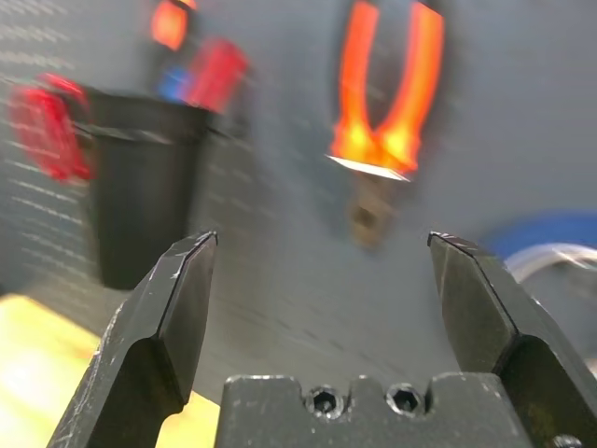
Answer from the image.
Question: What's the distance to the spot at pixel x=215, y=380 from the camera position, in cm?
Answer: 37.9 centimeters

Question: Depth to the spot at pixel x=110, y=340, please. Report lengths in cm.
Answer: 7.6 centimeters

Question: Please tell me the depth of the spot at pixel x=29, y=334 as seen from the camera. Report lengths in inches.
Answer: 18.6 inches

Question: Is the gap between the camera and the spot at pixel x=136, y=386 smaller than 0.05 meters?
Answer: No

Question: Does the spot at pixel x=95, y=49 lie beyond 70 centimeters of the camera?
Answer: No

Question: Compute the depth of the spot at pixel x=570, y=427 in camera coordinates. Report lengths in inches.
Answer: 2.5 inches

